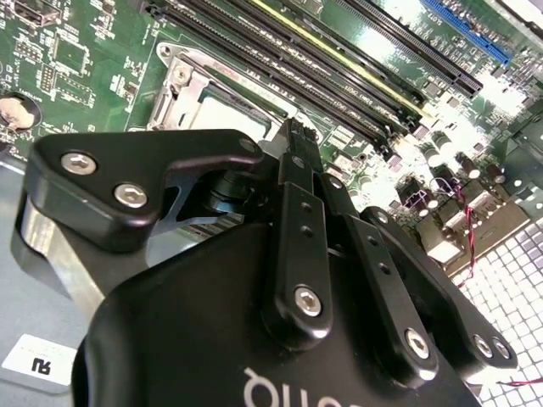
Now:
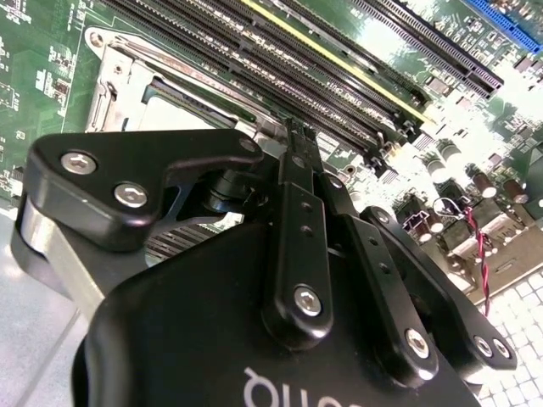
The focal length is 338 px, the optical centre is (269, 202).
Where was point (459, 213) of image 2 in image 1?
[450, 190]
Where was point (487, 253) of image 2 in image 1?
[473, 225]
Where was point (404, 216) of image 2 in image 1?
[405, 195]
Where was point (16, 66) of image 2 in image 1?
[97, 72]
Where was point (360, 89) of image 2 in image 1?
[372, 91]
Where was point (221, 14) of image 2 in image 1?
[265, 33]
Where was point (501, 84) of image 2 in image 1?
[480, 87]
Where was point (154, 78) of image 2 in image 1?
[209, 82]
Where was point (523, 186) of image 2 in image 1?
[502, 170]
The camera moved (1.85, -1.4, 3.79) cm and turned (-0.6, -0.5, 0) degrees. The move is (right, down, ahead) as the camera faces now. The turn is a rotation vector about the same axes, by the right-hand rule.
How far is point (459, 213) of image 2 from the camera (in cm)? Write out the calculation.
Same point in image 1: (450, 190)
Lens distortion: small
With the camera's turn undone = (450, 190) rotated by (0.6, 0.5, 0) degrees = (454, 186)
Parallax in y = 186 − 213 = -27 px
Pixels from centre = 186 − 202 = -16 px
Depth = (focal length × move down − pixels from centre × move ahead) / parallax = (338 × (-1.4) − (-16) × 3.79) / (-27) = (-473.2 − (-60.64)) / (-27) = -412.56 / (-27) = 15.3 cm
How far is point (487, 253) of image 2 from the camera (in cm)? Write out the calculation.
Same point in image 1: (473, 225)
Lens distortion: small
With the camera's turn undone = (473, 225) rotated by (0.6, 0.5, 0) degrees = (477, 222)
Parallax in y = 222 − 253 = -31 px
Pixels from centre = 222 − 202 = 20 px
Depth = (focal length × move down − pixels from centre × move ahead) / parallax = (338 × (-1.4) − 20 × 3.79) / (-31) = (-473.2 − 75.8) / (-31) = -549 / (-31) = 17.7 cm
